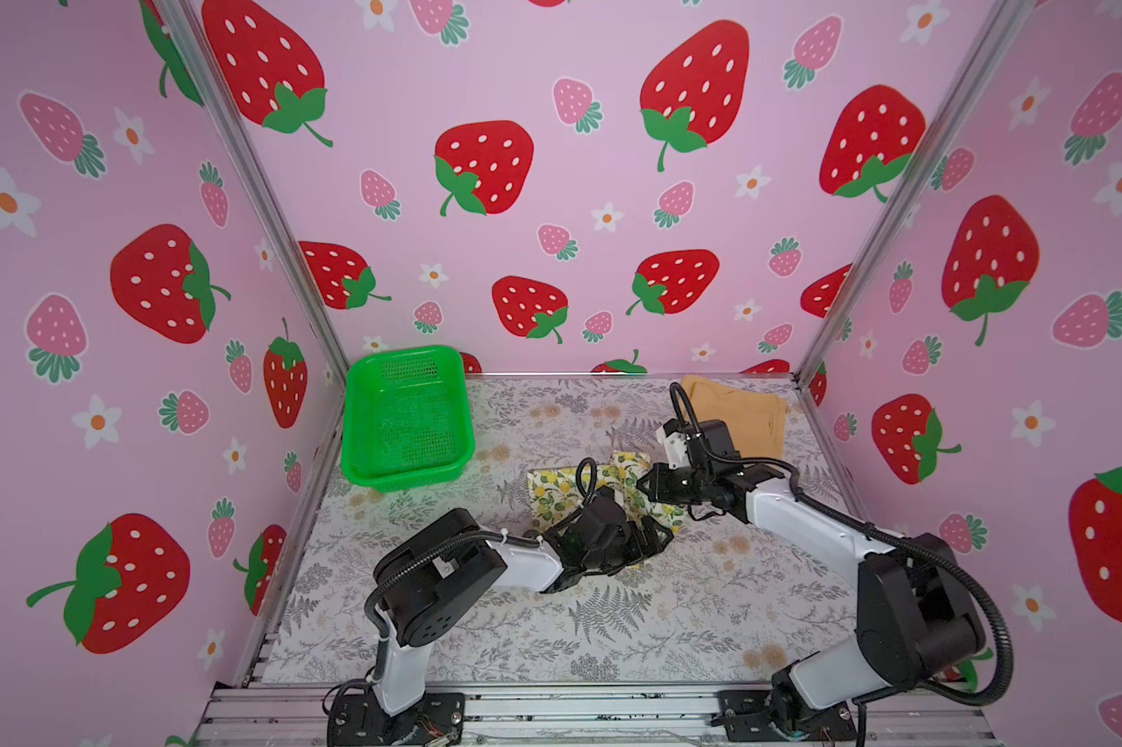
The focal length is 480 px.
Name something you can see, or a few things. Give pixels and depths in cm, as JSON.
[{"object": "green plastic basket", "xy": [407, 424], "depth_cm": 113.8}, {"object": "aluminium base rail frame", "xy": [239, 736], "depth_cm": 74.2}]
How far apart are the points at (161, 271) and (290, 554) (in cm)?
56.9
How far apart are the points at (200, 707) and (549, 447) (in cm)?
76.5
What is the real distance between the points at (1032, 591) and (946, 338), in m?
0.42
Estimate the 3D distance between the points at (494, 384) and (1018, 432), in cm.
99.1
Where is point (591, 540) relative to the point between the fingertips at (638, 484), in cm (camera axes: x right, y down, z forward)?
-10.2, 6.5, -16.9
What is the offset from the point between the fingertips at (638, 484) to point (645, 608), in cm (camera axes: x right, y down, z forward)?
0.7, 22.1, -3.5
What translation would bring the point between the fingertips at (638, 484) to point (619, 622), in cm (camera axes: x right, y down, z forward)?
-4.3, 23.9, -5.2
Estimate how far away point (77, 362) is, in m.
0.56
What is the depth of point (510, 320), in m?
1.15
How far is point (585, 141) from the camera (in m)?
0.85
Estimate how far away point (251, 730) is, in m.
0.76
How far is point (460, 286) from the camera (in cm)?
108.8
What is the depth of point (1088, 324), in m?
0.60
